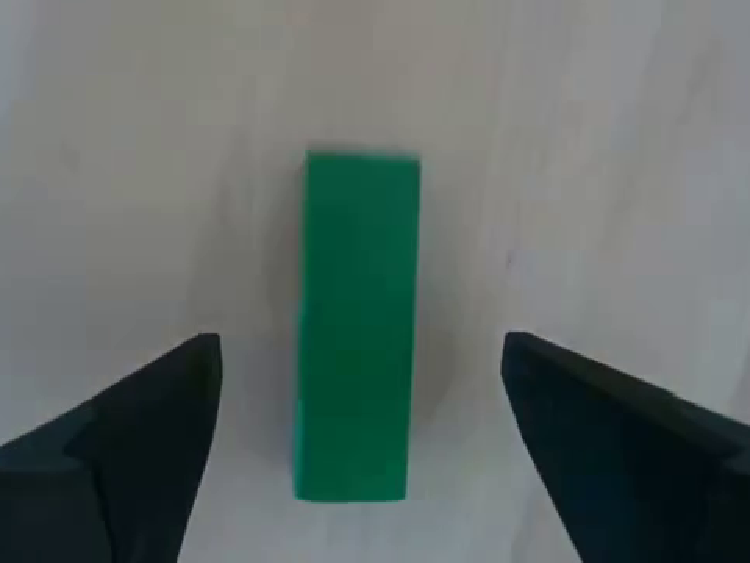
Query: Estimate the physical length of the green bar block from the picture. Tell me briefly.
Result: Taking its longest dimension, the green bar block measures about 0.078 meters.
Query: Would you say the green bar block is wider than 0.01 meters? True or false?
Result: True.
